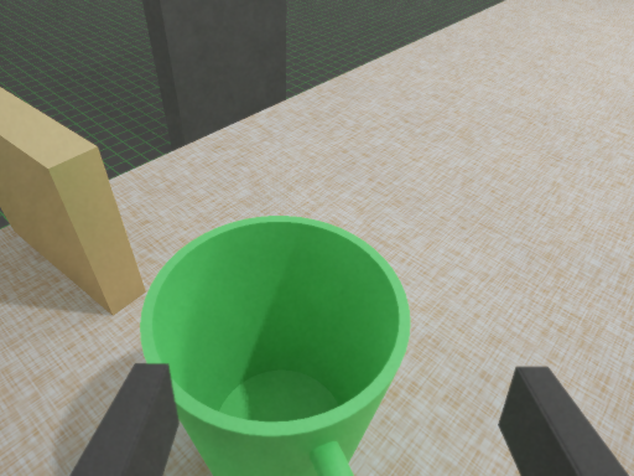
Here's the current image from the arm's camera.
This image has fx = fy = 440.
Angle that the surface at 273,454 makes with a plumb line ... 4 degrees
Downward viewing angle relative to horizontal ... 44 degrees
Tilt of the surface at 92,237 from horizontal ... 90 degrees
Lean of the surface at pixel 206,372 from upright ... 5 degrees
